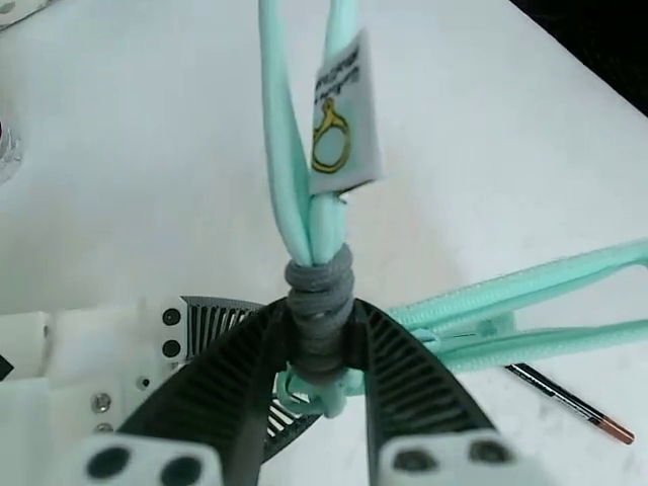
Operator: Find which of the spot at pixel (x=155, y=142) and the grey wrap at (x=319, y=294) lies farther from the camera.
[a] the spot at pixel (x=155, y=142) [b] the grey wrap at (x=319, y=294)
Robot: [a]
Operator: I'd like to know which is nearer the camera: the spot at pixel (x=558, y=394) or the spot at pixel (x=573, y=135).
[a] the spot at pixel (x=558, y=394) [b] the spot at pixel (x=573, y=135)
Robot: [a]
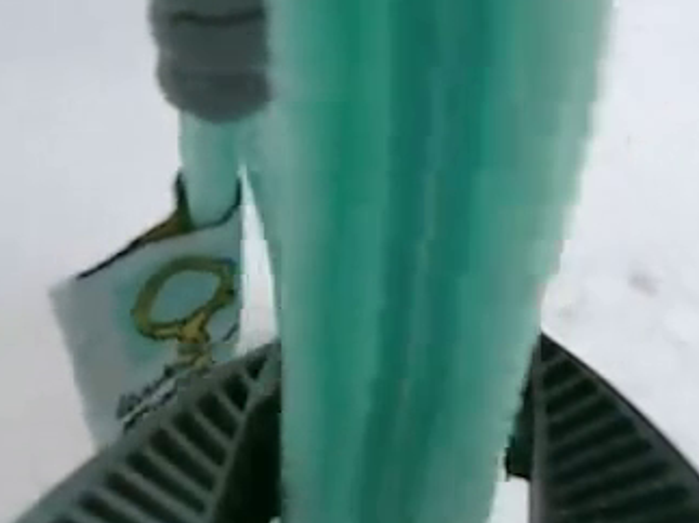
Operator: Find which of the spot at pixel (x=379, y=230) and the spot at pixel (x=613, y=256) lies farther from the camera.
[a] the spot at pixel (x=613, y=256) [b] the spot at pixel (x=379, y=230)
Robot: [a]
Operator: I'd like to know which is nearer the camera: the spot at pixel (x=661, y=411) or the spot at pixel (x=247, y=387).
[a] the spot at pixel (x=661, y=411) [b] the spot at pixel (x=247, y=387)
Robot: [b]
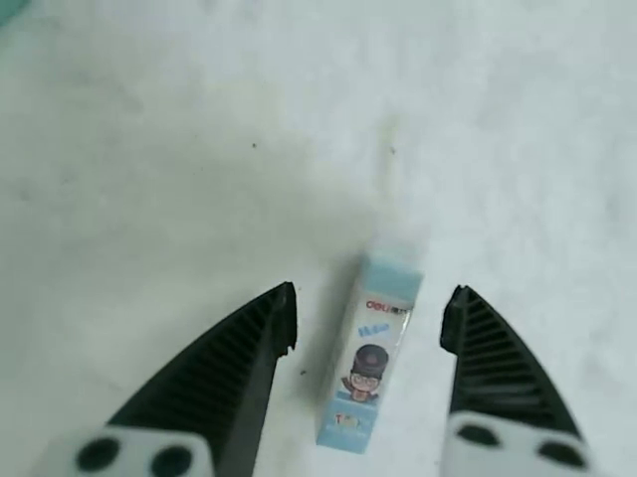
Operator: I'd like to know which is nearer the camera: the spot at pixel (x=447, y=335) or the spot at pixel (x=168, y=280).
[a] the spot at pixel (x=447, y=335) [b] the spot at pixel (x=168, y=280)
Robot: [a]
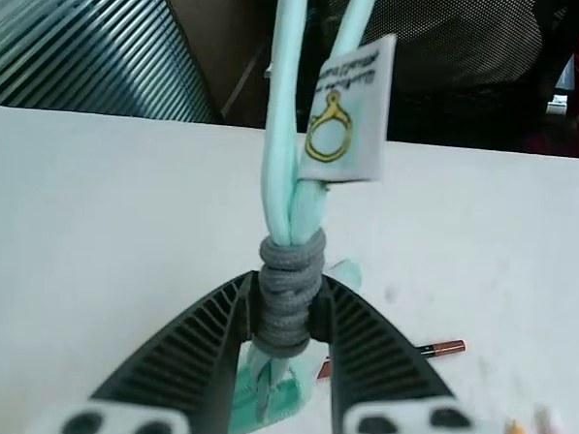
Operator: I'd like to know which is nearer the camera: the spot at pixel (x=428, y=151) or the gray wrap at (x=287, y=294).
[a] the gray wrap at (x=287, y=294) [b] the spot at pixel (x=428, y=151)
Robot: [a]
